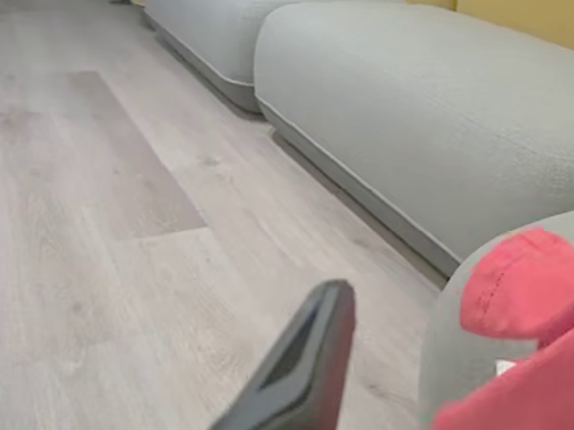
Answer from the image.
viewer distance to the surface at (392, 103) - 46.3 in
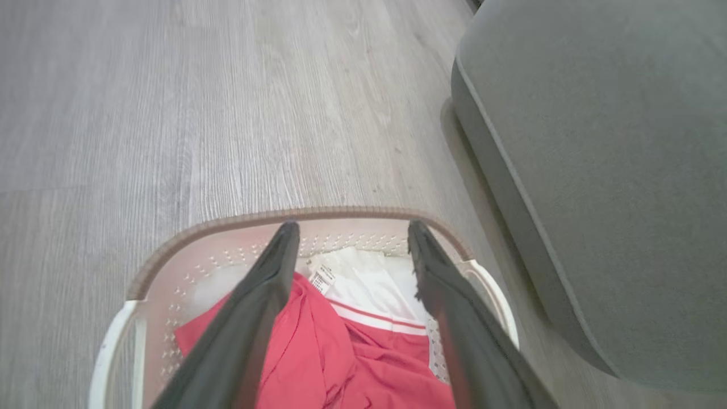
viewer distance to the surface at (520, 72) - 14.3 in
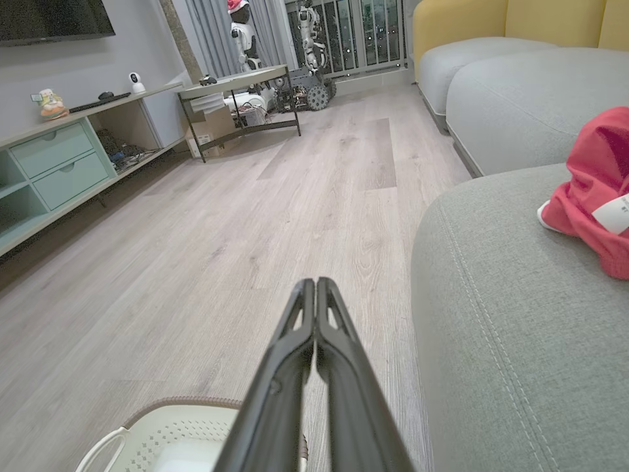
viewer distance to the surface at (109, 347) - 34.9 in
